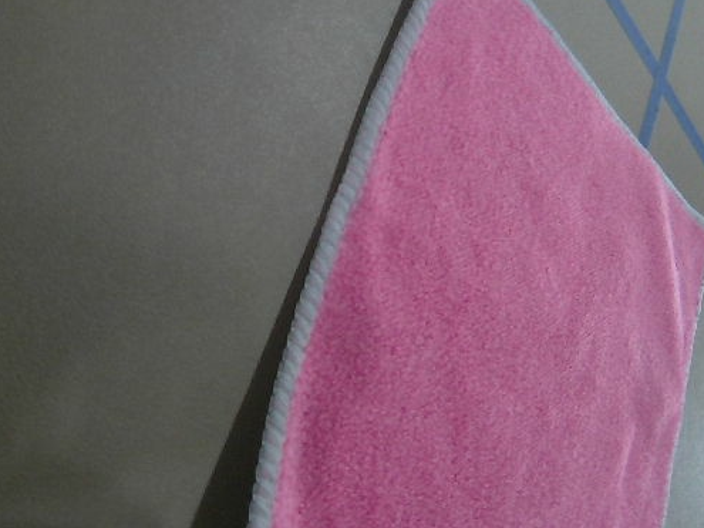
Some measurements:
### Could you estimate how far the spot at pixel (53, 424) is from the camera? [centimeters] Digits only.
13.8

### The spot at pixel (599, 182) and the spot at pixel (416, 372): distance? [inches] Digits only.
5.3

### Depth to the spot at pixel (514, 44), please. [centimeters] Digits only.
24.9

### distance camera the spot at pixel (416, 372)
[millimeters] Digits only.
208

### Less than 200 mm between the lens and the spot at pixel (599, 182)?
No.

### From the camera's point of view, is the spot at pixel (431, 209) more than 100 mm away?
Yes.

